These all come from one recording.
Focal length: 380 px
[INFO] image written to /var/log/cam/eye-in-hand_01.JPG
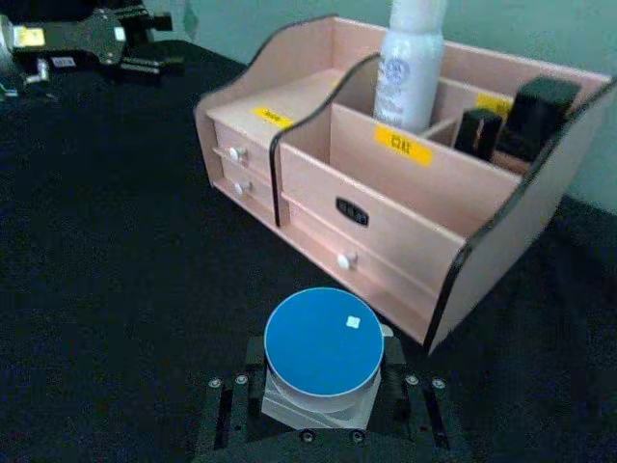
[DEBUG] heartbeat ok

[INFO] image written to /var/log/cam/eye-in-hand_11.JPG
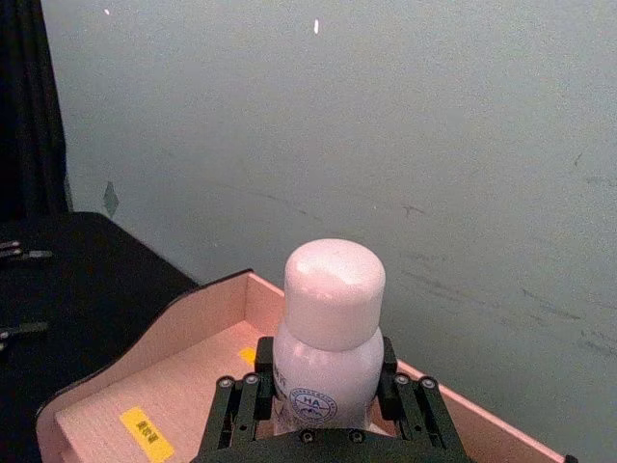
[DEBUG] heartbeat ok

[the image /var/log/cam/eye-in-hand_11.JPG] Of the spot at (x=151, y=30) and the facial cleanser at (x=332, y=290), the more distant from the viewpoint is the spot at (x=151, y=30).
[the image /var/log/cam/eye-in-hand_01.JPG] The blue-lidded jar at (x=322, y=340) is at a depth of 5.8 inches.
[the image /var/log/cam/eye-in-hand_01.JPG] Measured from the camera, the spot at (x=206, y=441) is 4.4 inches away.
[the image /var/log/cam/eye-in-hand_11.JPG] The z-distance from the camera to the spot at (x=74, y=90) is 29.5 inches.
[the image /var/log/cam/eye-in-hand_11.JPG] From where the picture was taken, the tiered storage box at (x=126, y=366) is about 11.5 inches away.
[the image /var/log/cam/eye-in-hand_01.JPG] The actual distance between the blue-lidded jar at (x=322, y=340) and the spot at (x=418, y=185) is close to 6.8 inches.
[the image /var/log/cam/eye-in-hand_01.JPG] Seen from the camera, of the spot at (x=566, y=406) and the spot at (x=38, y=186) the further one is the spot at (x=38, y=186).
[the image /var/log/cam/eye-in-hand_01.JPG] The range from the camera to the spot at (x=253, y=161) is 13.6 inches.
